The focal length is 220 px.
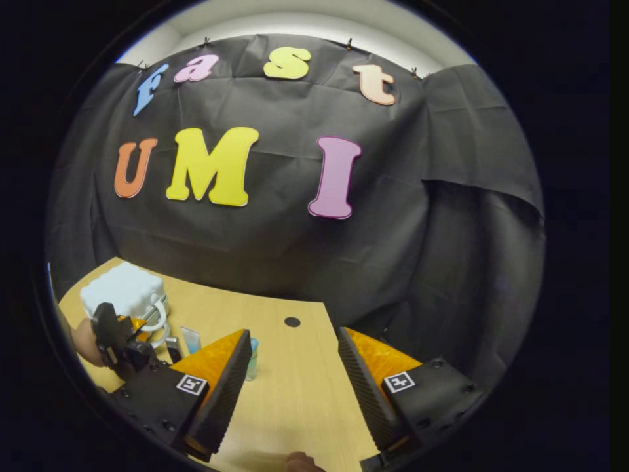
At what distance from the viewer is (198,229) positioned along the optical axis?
0.66 meters

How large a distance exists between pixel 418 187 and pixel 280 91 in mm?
717

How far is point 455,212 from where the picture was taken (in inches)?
27.35

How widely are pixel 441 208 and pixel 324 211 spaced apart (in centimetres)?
51.5

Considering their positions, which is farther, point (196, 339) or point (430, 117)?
point (430, 117)

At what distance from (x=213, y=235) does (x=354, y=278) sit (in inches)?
22.39

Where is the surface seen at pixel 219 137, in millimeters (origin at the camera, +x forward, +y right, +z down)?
(600, -328, -400)

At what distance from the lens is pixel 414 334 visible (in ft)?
2.46

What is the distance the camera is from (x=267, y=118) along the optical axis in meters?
0.61

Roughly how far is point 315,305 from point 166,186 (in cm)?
78.6

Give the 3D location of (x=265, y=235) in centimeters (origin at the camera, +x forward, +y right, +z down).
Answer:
(68.5, -16.5, -0.1)

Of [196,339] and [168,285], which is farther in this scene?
[168,285]

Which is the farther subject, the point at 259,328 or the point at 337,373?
the point at 259,328

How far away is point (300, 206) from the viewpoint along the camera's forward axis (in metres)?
0.68

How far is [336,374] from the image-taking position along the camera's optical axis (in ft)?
1.40

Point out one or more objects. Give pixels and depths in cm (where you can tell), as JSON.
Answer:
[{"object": "suitcase", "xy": [124, 289]}, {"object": "black cloth wall", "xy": [268, 248], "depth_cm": 70.3}, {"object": "table", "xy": [294, 393], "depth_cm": 34.2}, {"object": "bottle", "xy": [253, 358]}, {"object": "tube", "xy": [190, 339], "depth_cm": 30.5}]

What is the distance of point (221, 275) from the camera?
0.72 metres

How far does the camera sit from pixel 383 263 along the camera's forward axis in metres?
0.80
